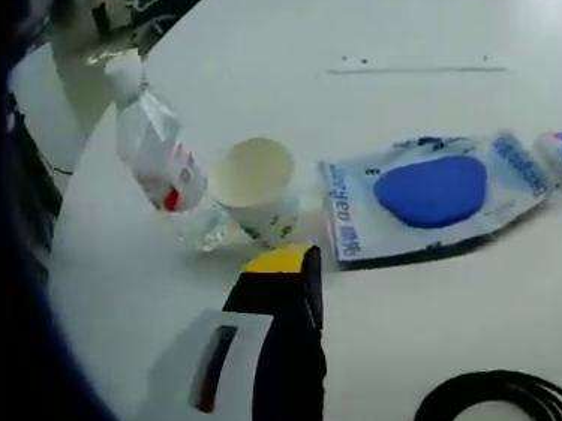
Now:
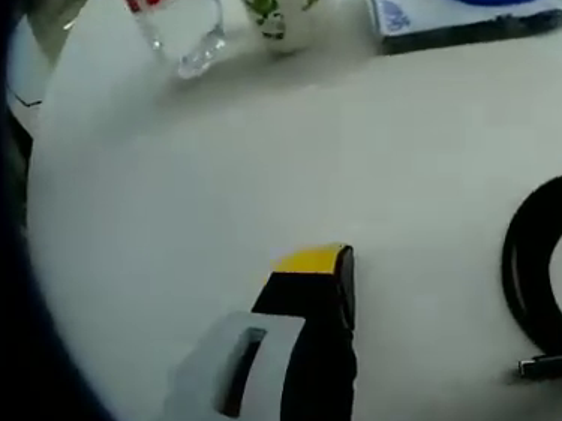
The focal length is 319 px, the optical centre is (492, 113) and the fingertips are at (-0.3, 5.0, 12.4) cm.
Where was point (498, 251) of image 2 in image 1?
[412, 420]
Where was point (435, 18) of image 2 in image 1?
[382, 244]
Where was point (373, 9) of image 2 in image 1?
[333, 235]
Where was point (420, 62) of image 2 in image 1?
[371, 280]
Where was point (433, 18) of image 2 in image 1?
[380, 244]
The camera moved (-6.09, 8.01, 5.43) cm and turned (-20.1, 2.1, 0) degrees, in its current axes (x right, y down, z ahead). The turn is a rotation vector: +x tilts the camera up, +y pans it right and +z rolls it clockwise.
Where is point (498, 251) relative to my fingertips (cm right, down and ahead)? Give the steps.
Match in image 1: (412, 420)
Lens distortion: too large to triangulate
Estimated depth ≈ 13.5 cm
Right of the camera ≈ 0.3 cm
Down from the camera ≈ 6.3 cm
Offset = (right, down, depth) − fingertips = (0.3, 6.3, 13.5) − (-0.3, 5.0, 12.4) = (0.6, 1.3, 1.1) cm
Between the fingers? maybe
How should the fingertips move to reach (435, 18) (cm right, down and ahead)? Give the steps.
Match in image 1: (382, 244)
Lens distortion: too large to triangulate
Estimated depth ≈ 19.2 cm
Right of the camera ≈ -3.6 cm
Down from the camera ≈ -6.0 cm
Offset = (right, down, depth) − fingertips = (-3.6, -6.0, 19.2) − (-0.3, 5.0, 12.4) = (-3.3, -11.0, 6.8) cm
Between the fingers? no
